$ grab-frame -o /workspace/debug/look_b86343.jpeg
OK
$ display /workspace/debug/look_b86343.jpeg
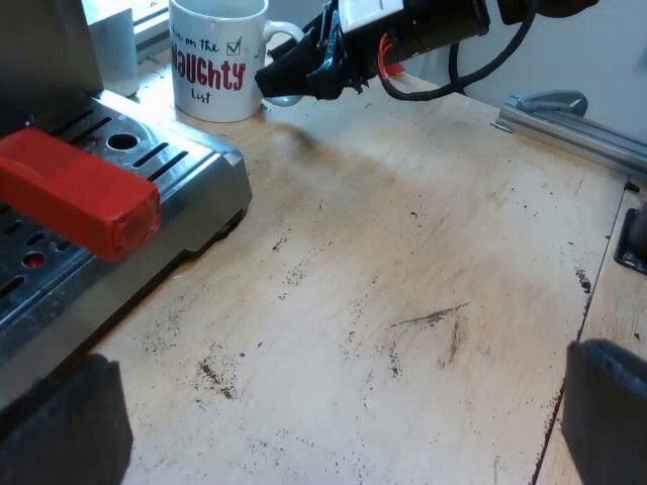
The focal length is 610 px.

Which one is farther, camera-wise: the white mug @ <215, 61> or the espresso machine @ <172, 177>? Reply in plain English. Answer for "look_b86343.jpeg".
Measured from the camera, the farther of the white mug @ <215, 61> and the espresso machine @ <172, 177> is the white mug.

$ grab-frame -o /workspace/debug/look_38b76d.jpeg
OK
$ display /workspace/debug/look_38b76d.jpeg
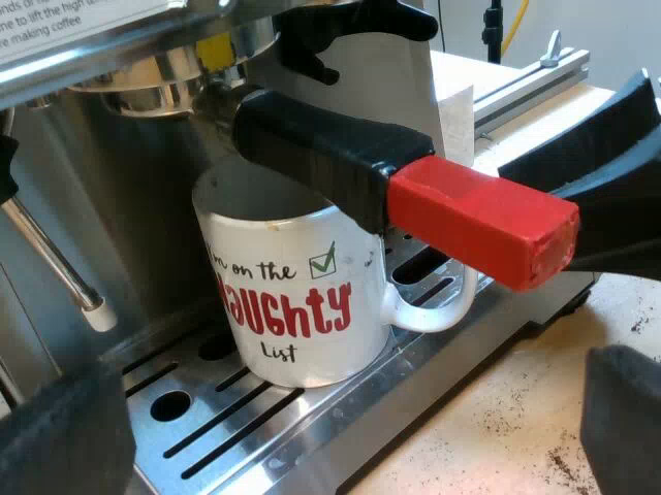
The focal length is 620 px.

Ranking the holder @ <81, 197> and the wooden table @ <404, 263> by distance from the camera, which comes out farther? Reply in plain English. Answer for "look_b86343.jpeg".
From the camera's viewpoint, the farther of the holder @ <81, 197> and the wooden table @ <404, 263> is the wooden table.

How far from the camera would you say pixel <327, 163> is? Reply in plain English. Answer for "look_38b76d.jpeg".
Pixel <327, 163> appears at a camera distance of 0.186 m.

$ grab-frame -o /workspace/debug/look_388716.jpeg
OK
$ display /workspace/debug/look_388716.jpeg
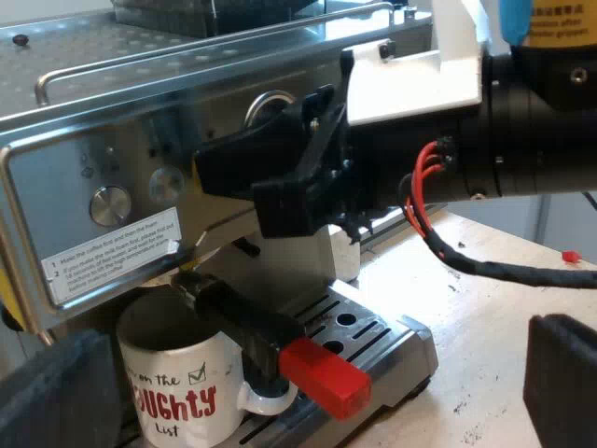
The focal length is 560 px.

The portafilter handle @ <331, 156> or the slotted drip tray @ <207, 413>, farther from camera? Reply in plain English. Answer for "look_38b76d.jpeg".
Of the pair the portafilter handle @ <331, 156> and the slotted drip tray @ <207, 413>, the one farther out is the slotted drip tray.

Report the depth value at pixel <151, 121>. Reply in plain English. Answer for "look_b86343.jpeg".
As far as I can tell, pixel <151, 121> is 0.433 m from the camera.

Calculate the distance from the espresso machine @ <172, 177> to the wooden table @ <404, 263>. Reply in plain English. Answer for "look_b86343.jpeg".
The direct distance between the espresso machine @ <172, 177> and the wooden table @ <404, 263> works out to 0.176 m.

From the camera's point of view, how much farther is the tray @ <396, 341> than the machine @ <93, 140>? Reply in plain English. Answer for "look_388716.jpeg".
Relative to the machine @ <93, 140>, the tray @ <396, 341> is further back by 0.249 m.

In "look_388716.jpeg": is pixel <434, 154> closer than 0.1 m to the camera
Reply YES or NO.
NO

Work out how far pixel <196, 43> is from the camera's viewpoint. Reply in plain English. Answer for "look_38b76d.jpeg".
From the lens, pixel <196, 43> is about 0.197 m away.

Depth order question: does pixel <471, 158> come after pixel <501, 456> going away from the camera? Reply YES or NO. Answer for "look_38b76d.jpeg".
YES

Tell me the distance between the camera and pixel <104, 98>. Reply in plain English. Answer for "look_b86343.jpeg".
Pixel <104, 98> sits 0.447 m from the camera.

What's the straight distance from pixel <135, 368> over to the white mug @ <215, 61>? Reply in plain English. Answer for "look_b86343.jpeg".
From pixel <135, 368> to the white mug @ <215, 61> it is 0.270 m.

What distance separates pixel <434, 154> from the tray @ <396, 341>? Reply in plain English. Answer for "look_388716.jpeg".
The real-world distance between pixel <434, 154> and the tray @ <396, 341> is approximately 0.302 m.

